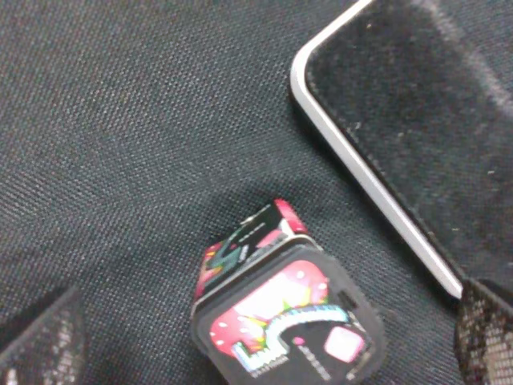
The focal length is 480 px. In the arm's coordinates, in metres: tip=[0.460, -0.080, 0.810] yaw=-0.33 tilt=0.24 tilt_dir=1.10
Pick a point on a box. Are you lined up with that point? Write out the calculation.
Box: pixel (284, 317)
Going straight down, the gripper lands at: (271, 310)
Offset right in the picture ≈ 0.004 m
Offset up in the picture ≈ -0.002 m
Picture right, in the arm's axes = (cos(yaw), sin(yaw)) = (cos(-0.33), sin(-0.33)) = (0.946, -0.324)
Picture up, in the arm's axes = (-sin(yaw), cos(yaw)) = (0.324, 0.946)
Move = offset right × picture right + offset up × picture up = 0.004 × (0.946, -0.324) + (-0.002) × (0.324, 0.946) = (0.003, -0.003) m
Goal = tip + move = (0.460, -0.080) + (0.003, -0.003) = (0.463, -0.083) m
Length of the move = √(0.003² + (-0.003)²) = 0.004 m
Lined up (within 0.02 m)? 0.004 < 0.02, so yes
